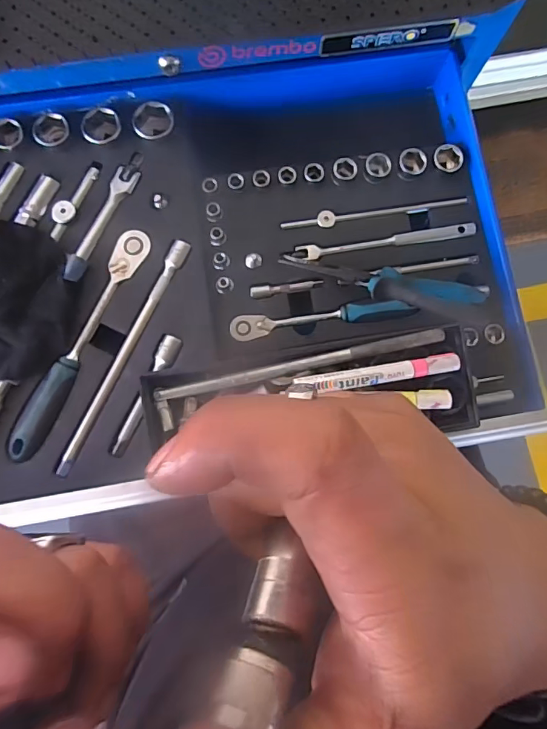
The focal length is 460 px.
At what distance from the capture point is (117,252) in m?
0.455

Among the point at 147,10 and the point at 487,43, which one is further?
the point at 487,43

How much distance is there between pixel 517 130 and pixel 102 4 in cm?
142.6

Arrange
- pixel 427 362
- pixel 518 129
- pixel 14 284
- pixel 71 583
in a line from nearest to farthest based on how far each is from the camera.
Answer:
pixel 71 583 → pixel 427 362 → pixel 14 284 → pixel 518 129

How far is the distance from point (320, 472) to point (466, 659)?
60 mm

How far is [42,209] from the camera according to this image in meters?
0.462

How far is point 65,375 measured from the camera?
1.455 feet

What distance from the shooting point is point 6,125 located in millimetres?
455

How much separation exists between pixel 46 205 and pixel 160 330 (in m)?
0.172

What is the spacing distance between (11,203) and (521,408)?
537 millimetres

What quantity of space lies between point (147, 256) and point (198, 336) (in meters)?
0.095

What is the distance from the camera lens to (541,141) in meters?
1.333

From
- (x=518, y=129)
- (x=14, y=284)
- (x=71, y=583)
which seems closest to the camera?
(x=71, y=583)

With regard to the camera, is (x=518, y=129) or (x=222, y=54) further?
(x=518, y=129)

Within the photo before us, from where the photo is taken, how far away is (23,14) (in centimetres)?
39.3

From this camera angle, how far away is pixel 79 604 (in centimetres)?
12.6

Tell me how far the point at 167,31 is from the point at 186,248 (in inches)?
7.38

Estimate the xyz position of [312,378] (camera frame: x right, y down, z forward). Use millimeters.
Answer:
(32, 11, 379)

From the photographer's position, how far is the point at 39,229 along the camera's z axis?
1.500 ft

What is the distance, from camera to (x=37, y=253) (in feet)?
1.454

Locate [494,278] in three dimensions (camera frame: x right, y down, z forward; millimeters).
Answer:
(221, -86, 458)

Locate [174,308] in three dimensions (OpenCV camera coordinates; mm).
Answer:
(-97, -56, 455)

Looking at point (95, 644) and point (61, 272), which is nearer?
point (95, 644)
